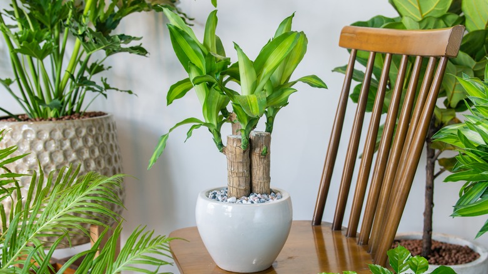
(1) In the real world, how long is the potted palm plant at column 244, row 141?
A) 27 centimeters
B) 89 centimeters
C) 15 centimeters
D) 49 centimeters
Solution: D
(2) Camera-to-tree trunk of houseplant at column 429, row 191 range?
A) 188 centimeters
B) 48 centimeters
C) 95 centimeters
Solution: A
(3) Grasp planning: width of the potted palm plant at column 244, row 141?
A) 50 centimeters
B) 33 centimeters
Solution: B
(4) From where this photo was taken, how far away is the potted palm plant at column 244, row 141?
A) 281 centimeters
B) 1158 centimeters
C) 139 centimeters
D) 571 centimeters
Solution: C
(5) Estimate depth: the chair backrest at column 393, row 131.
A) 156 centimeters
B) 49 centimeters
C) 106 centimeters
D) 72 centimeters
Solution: A
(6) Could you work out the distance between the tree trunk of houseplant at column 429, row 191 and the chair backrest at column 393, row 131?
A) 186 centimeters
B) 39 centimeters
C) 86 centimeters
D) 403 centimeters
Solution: B
